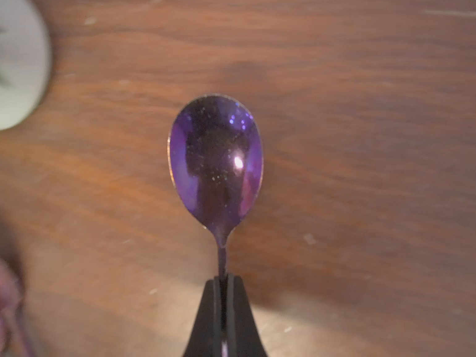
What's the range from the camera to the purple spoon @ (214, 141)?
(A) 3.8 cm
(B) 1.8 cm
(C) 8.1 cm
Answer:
C
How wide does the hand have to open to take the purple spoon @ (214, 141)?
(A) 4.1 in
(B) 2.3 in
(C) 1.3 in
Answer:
C
